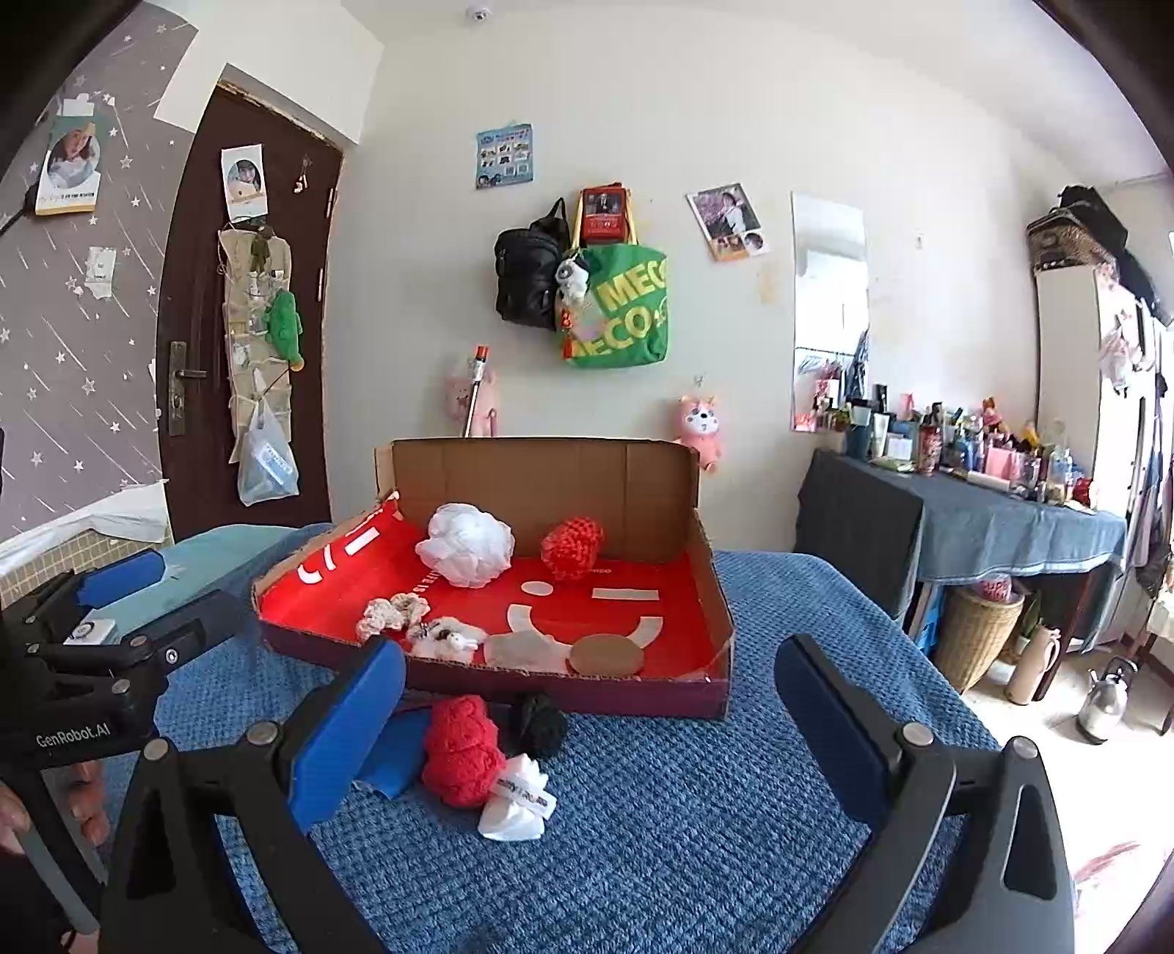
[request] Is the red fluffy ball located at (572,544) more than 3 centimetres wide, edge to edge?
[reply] yes
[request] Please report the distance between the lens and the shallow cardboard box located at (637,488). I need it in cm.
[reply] About 48.3 centimetres from the camera.
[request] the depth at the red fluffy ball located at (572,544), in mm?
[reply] It's 439 millimetres away.
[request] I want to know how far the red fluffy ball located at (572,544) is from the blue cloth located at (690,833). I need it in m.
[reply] 0.298 metres or so.
